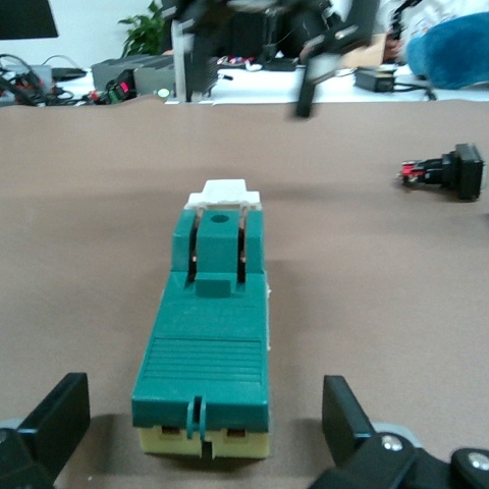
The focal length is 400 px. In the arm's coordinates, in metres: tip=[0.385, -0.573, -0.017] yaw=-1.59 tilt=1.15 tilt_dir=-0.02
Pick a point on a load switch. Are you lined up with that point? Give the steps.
Load switch: at (206, 357)
Spot straight below the gripper: (204, 398)
Gap right in the image ≈ 0.003 m
Gap up in the image ≈ -0.013 m, after correcting for the viewing angle (in raw pixels, the point is above the landing spot)
Image right, in the arm's axes = (cos(yaw), sin(yaw)) = (cos(-1.59), sin(-1.59)) = (-0.019, -1.000)
Image up, in the arm's axes = (-sin(yaw), cos(yaw)) = (1.000, -0.019)
Move = gap right × image right + gap up × image up = 0.003 × (-0.019, -1.000) + (-0.013) × (1.000, -0.019) = (-0.013, -0.003) m
Target = tip + move = (0.385, -0.573) + (-0.013, -0.003) = (0.372, -0.576) m
Distance to move = √((-0.013)² + (-0.003)²) = 0.013 m
Lined up (within 0.02 m)? 0.013 < 0.02, so yes
